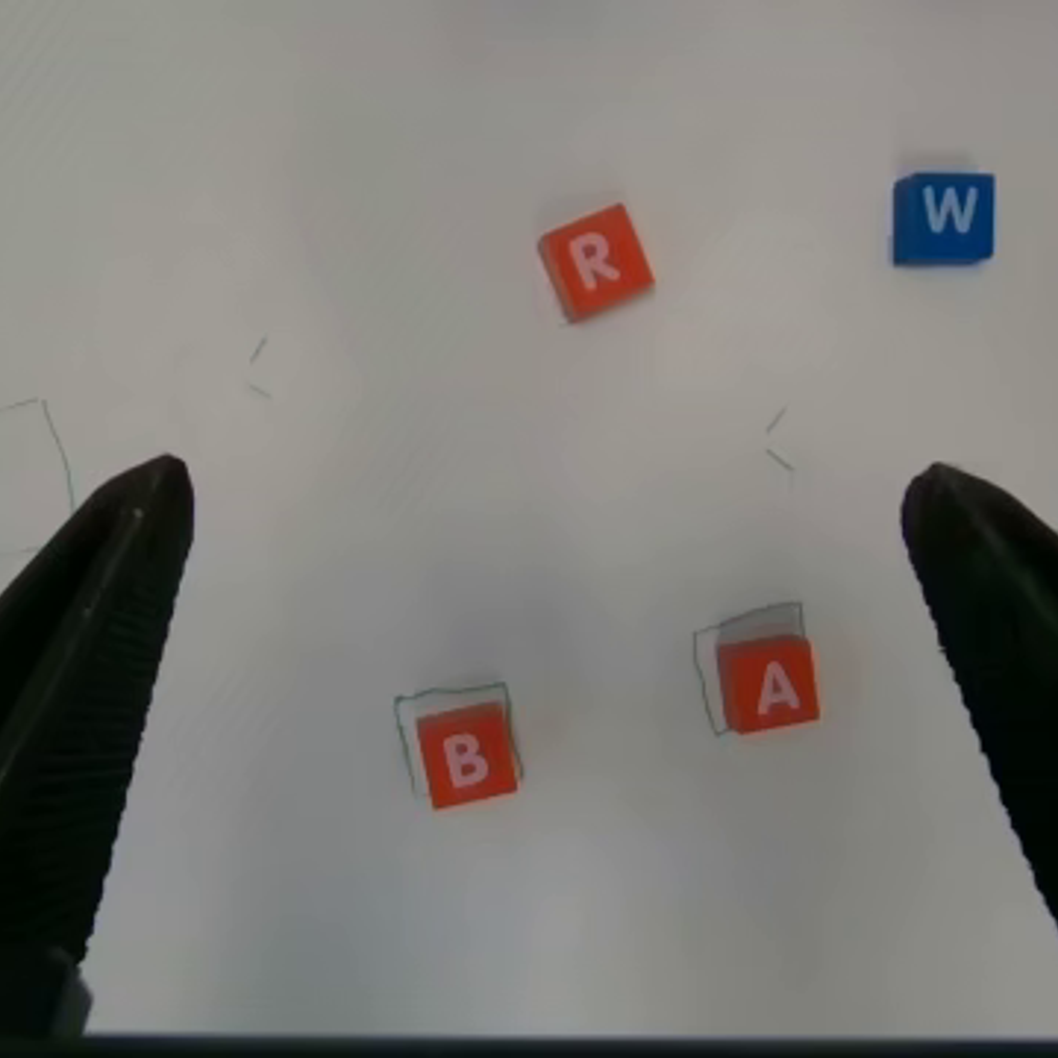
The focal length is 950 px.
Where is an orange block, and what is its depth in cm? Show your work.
Location: (598, 274)
Opposite edges: (555, 280), (639, 245)
Span in pixels = sqrt((639 - 555)^2 + (280 - 245)^2) = 91 px
Actual span ≈ 3.1 cm
Distance from the camera = focal length * actual span / span in pixels = 950 * 3.1 / 91 = 32.4 cm
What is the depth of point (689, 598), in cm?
34.3
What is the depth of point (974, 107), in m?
0.343
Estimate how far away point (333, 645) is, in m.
0.332
